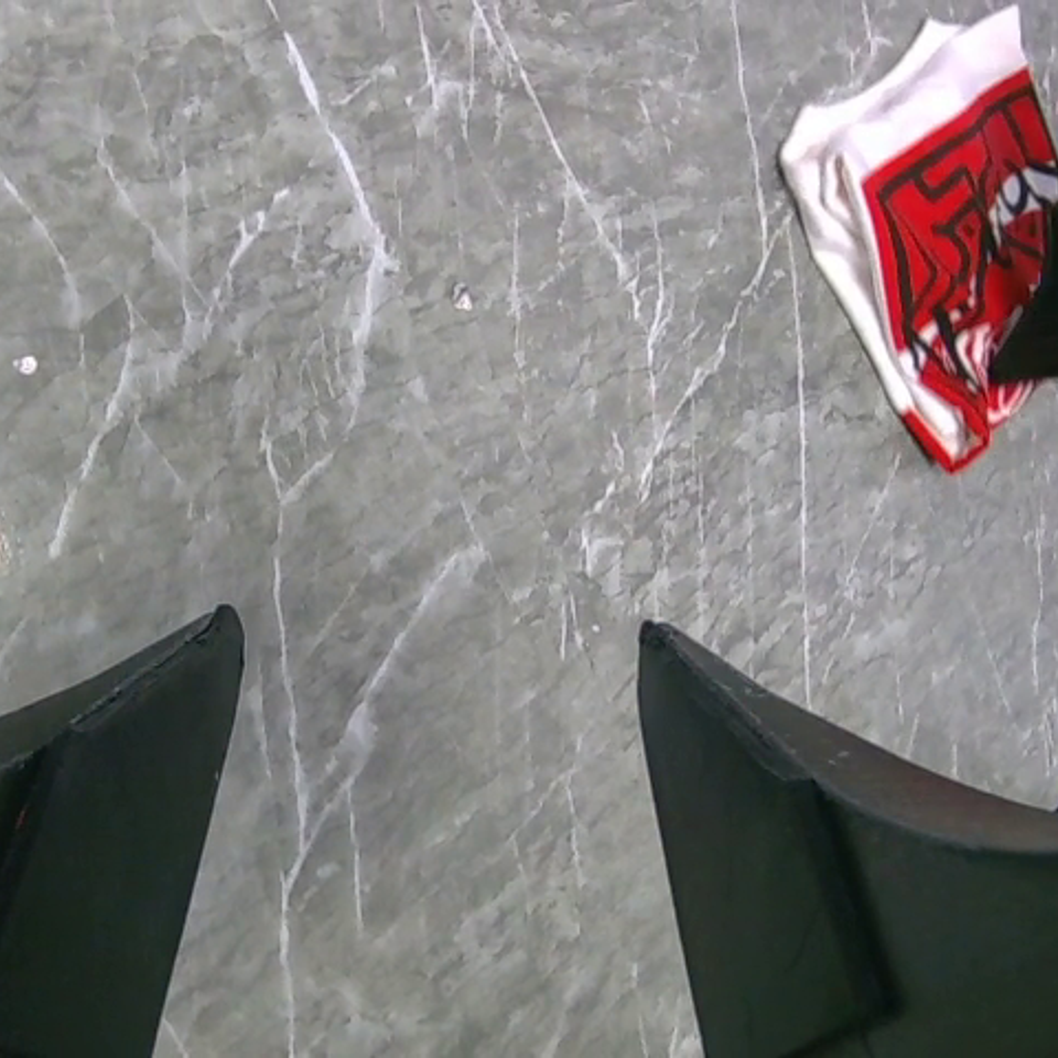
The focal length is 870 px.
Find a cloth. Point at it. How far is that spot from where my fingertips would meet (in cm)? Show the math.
Where the fingertips would meet: pixel (436, 637), depth ≈ 14.9 cm
Cloth: pixel (922, 177), depth ≈ 50.9 cm
Ahead = object depth - fingertip depth = 50.9 - 14.9 = 36.0 cm
Right of the fingertips ≈ 27.5 cm
Down from the fingertips ≈ -23.1 cm
Straight-line distance = √(ahead² + right² + down²) = √(36.0² + 27.5² + (-23.1)²) = 50.9 cm
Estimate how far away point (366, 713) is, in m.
0.34
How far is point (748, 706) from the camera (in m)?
0.10
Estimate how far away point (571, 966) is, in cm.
38.2
